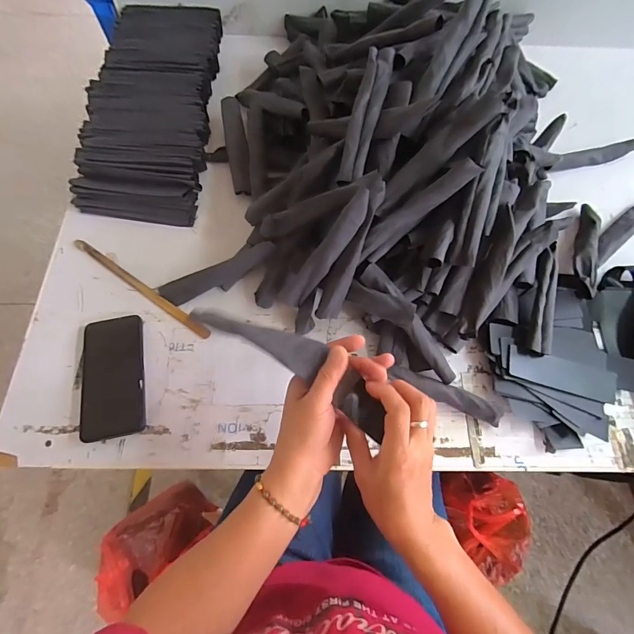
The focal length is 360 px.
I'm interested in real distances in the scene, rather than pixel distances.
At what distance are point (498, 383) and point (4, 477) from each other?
147.2 cm

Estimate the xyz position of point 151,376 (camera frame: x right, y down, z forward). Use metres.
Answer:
(-0.228, 0.082, 0.501)

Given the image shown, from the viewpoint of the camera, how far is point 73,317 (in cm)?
53.0

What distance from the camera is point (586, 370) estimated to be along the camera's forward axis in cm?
51.7

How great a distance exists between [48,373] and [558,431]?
2.273ft

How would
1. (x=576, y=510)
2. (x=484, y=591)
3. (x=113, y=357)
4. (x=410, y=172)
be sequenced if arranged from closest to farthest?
1. (x=484, y=591)
2. (x=410, y=172)
3. (x=113, y=357)
4. (x=576, y=510)

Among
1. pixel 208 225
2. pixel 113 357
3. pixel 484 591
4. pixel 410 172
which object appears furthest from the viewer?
pixel 208 225

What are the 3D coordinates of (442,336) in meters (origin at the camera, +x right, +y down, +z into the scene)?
(0.176, 0.027, 0.507)

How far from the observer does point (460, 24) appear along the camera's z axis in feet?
1.469

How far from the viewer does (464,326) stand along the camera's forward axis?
489mm

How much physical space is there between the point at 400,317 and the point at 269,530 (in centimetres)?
27.8

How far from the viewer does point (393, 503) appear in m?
0.317

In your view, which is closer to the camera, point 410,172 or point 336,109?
point 410,172

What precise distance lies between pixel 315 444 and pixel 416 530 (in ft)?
0.373

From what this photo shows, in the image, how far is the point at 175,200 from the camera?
1.933ft

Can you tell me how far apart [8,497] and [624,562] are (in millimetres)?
1911

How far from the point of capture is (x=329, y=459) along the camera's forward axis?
0.354 metres

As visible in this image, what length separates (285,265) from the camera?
52.6 cm

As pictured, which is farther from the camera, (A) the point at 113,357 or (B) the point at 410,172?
(A) the point at 113,357

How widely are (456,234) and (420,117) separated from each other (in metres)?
0.156

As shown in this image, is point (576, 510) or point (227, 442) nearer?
point (227, 442)

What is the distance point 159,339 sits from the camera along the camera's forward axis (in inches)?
20.61

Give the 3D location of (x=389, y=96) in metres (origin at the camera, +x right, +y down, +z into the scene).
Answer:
(0.094, -0.286, 0.473)
